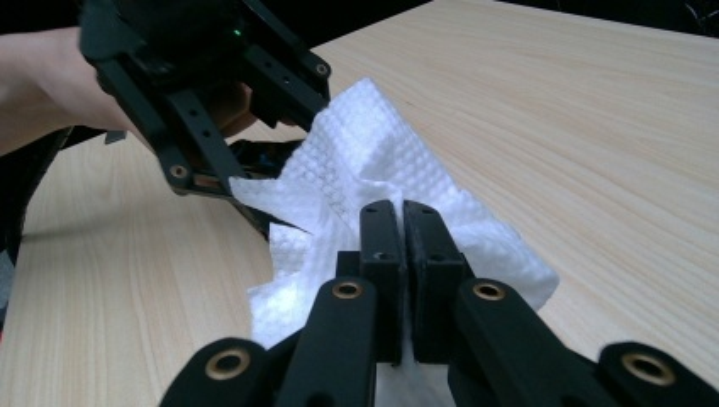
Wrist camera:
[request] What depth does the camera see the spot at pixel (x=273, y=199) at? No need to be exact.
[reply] Approximately 128mm.
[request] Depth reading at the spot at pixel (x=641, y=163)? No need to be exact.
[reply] Approximately 239mm.
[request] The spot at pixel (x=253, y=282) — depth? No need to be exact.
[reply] Approximately 225mm.
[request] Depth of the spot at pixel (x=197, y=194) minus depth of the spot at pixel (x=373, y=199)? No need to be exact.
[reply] Approximately 40mm.
